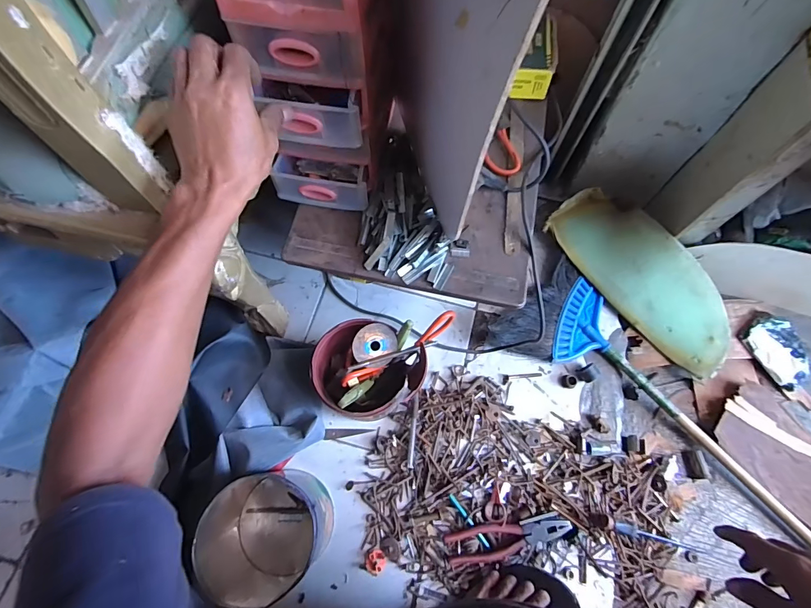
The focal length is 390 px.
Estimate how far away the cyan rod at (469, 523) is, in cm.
61.9
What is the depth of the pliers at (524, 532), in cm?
61.0
